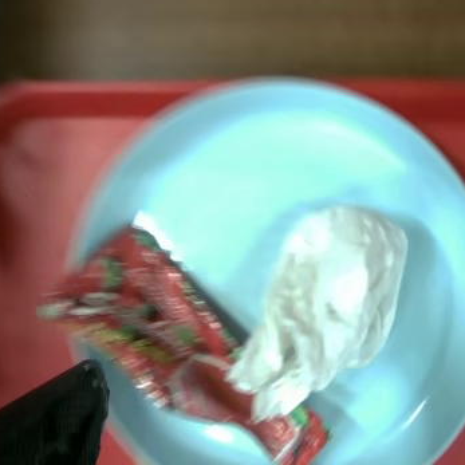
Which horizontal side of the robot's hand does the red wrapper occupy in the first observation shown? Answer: left
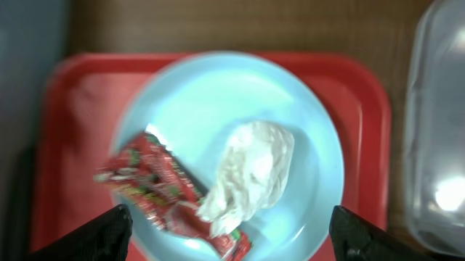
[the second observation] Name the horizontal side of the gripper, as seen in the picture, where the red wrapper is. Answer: left
